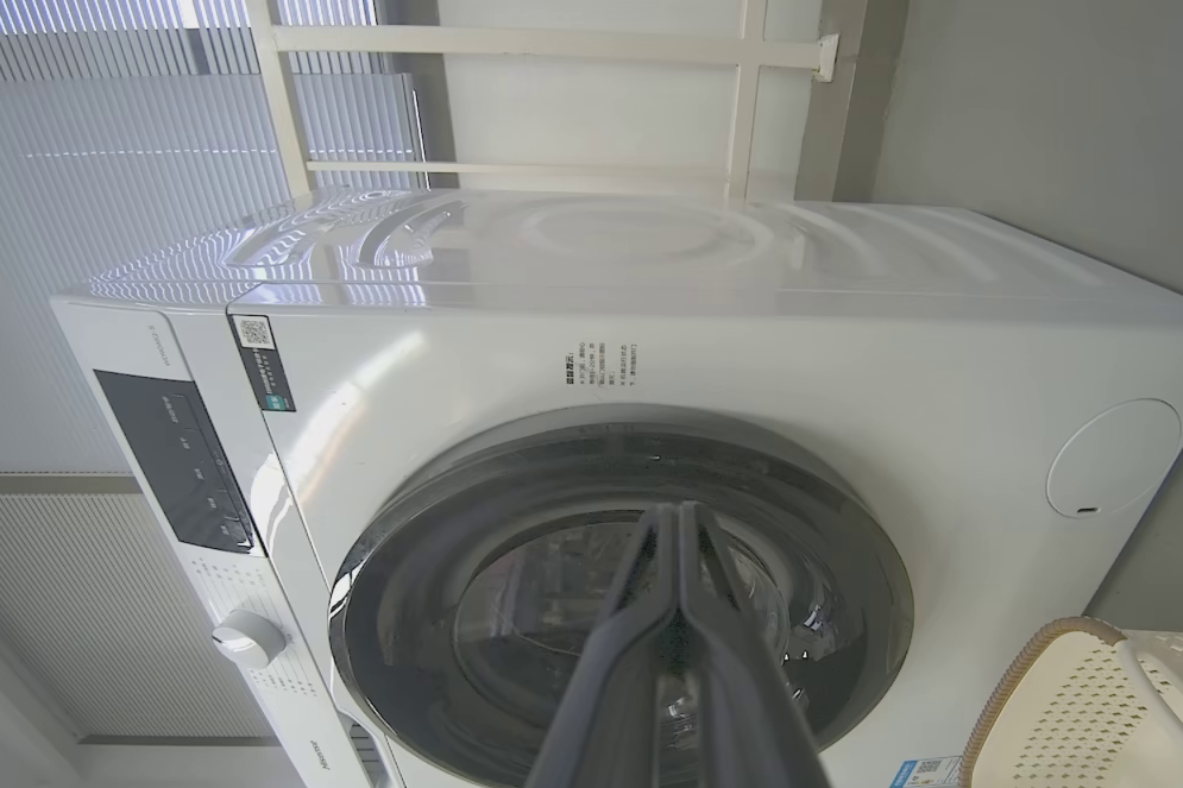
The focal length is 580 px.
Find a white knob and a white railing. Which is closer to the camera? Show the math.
White knob: at (250, 640), depth ≈ 46.7 cm
White railing: at (747, 51), depth ≈ 93.7 cm
Compare the depths: 46.7 < 93.7
Answer: white knob
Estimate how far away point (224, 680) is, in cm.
147.4
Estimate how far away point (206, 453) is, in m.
0.387
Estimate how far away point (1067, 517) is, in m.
0.440
